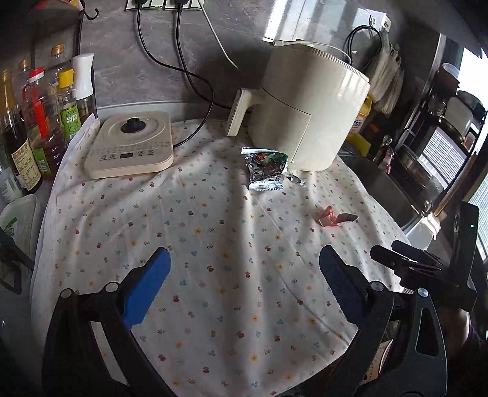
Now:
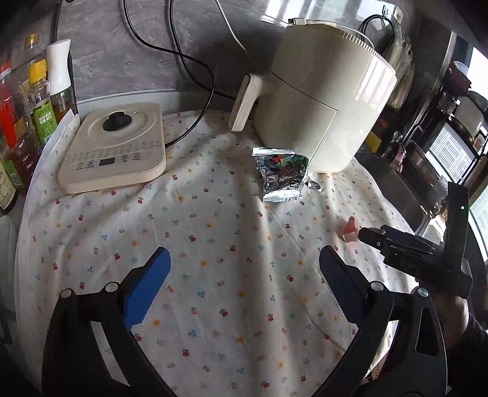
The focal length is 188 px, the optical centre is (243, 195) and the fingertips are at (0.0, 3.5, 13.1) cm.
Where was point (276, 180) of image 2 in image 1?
[261, 174]
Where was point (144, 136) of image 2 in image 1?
[156, 138]
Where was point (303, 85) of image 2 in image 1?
[284, 96]
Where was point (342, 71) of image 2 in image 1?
[317, 84]
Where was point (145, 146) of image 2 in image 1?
[157, 145]
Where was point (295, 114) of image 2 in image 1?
[278, 121]
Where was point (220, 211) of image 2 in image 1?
[214, 195]
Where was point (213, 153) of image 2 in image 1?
[211, 153]
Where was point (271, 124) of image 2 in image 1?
[261, 130]
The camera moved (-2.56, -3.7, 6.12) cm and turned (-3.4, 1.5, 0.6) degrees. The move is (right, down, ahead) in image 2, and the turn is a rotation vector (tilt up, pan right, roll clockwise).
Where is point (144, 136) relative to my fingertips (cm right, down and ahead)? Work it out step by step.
Match in image 1: (156, 138)
Lens distortion: too large to triangulate
Depth by eye: about 25.4 cm
Right of the camera: about -15.6 cm
Down from the camera: about -9.2 cm
From the fingertips = (right, down, depth) - fingertips = (-15.6, -9.2, 25.4) - (0.0, 3.5, 13.1) = (-15.6, -12.7, 12.3) cm
If I closed now, would that point be between the fingertips? no
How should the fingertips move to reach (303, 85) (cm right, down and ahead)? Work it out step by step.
Match in image 1: (284, 96)
Lens distortion: too large to triangulate
Depth by eye: about 23.3 cm
Right of the camera: about 8.8 cm
Down from the camera: about -16.2 cm
From the fingertips = (right, down, depth) - fingertips = (8.8, -16.2, 23.3) - (0.0, 3.5, 13.1) = (8.8, -19.7, 10.2) cm
If I closed now, would that point be between the fingertips? no
